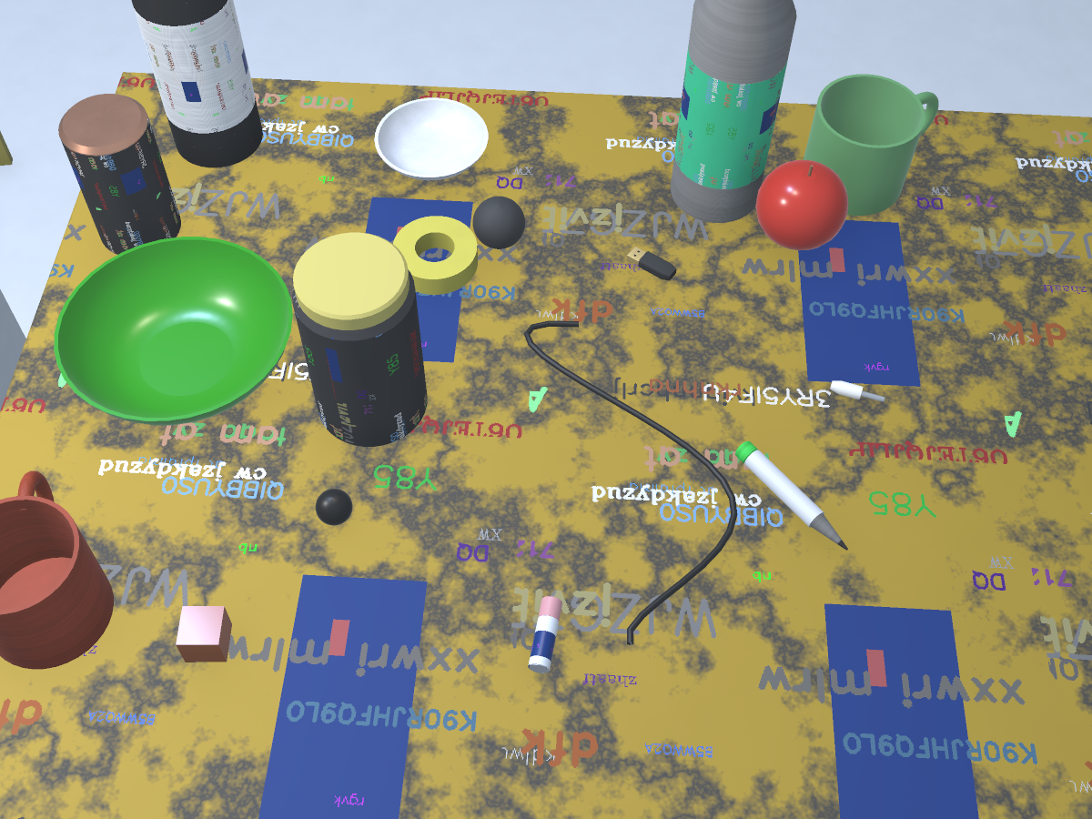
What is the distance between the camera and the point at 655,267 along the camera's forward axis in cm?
103.9

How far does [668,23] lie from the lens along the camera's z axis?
2.316m

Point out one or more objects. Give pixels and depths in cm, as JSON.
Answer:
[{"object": "can", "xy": [119, 171], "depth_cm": 96.9}, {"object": "ball", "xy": [334, 507], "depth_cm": 89.1}]

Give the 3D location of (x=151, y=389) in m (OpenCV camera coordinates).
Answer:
(-0.298, -0.015, 0.971)

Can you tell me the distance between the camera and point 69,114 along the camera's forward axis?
97.0 cm

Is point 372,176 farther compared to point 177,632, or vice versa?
point 372,176

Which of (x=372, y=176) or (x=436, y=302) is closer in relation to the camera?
(x=436, y=302)

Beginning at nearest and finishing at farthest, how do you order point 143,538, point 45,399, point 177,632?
point 177,632 → point 143,538 → point 45,399

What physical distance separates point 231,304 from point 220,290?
0.57 inches

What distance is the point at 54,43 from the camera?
2.266 meters

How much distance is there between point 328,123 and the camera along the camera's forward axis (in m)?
1.143

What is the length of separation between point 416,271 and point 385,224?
0.077m

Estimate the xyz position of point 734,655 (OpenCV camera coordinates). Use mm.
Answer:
(126, 164, 858)

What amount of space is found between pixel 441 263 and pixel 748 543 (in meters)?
0.331

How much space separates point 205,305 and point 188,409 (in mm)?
101

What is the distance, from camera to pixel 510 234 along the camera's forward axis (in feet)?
3.388

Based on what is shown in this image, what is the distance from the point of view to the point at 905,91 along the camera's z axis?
1062 mm

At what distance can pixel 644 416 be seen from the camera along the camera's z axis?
0.961 metres
